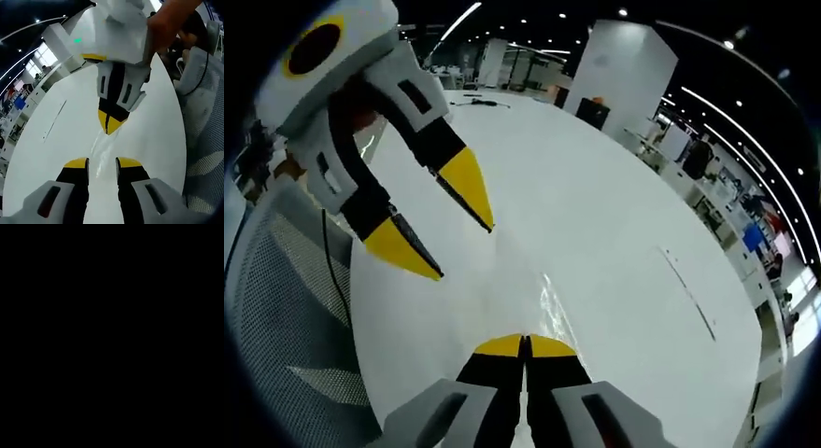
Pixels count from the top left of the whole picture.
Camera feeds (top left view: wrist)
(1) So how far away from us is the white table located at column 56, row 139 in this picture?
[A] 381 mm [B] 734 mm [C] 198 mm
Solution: [A] 381 mm
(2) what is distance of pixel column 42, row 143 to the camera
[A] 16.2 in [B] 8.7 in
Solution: [A] 16.2 in
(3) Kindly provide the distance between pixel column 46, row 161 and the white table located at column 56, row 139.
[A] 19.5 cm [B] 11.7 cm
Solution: [B] 11.7 cm
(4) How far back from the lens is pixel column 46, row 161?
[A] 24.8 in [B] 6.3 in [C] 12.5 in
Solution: [C] 12.5 in
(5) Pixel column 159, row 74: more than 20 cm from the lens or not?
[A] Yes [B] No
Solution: [A] Yes
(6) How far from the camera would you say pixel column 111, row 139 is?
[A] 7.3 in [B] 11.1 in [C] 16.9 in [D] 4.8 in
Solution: [B] 11.1 in
